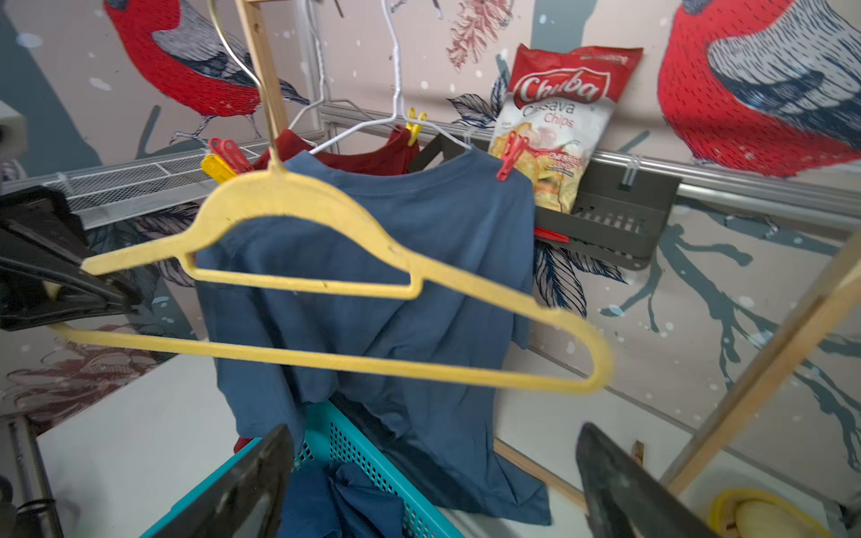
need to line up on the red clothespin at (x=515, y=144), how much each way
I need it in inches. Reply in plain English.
The sideways and vertical offset from the gripper's axis to the red clothespin at (x=515, y=144) is 4 in right and 2 in up.

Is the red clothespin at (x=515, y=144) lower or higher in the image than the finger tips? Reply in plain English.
In the image, the red clothespin at (x=515, y=144) appears higher than the finger tips.

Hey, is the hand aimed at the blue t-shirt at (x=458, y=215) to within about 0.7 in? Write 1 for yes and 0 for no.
0

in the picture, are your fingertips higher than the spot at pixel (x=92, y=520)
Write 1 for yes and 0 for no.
1.

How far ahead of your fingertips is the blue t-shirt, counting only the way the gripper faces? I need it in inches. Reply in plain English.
The blue t-shirt lies ahead of the gripper tips, along the gripper axis, by 12 in.

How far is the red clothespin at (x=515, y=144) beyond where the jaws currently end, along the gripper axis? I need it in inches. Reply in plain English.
The fingertips would come level with the red clothespin at (x=515, y=144) after a forward move of 13 in.

